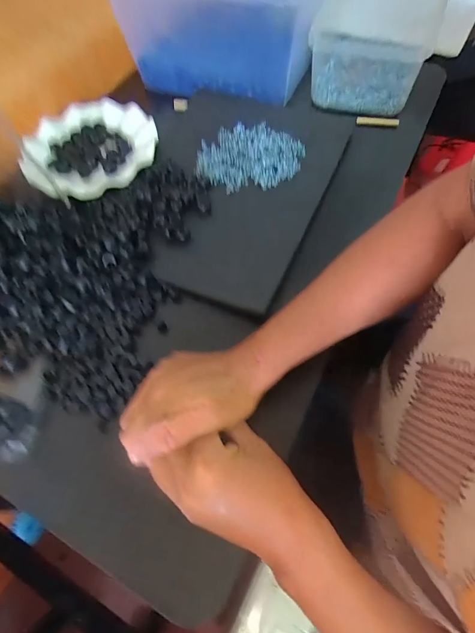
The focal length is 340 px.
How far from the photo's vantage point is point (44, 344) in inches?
13.21

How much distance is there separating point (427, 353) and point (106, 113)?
553 mm

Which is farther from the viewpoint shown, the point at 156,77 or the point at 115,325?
the point at 156,77

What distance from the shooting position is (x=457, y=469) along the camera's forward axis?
197 millimetres

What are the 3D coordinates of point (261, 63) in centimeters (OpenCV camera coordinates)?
(3.6, -38.1, 50.7)

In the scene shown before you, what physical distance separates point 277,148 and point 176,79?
253mm

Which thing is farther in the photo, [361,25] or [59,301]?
[361,25]

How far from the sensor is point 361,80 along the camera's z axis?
536mm

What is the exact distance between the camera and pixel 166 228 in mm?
389

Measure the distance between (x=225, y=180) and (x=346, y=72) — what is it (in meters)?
0.288

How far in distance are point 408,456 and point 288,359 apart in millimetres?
115

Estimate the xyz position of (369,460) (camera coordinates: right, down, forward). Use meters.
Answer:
(0.132, 0.143, 0.336)

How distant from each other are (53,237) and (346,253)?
318 millimetres

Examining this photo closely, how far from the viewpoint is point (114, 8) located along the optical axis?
47.9cm

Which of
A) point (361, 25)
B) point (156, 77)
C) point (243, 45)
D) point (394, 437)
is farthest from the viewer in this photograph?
point (361, 25)

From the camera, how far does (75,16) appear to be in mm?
506

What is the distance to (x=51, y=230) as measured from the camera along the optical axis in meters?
0.384

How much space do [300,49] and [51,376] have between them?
53.0cm

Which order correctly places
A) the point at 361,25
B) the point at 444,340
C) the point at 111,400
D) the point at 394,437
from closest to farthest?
the point at 444,340, the point at 394,437, the point at 111,400, the point at 361,25

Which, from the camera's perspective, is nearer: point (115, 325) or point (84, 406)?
point (84, 406)

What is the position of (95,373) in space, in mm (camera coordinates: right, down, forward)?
(-136, 54, 323)

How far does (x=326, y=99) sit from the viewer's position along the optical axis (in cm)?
52.2

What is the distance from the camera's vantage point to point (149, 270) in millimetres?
377
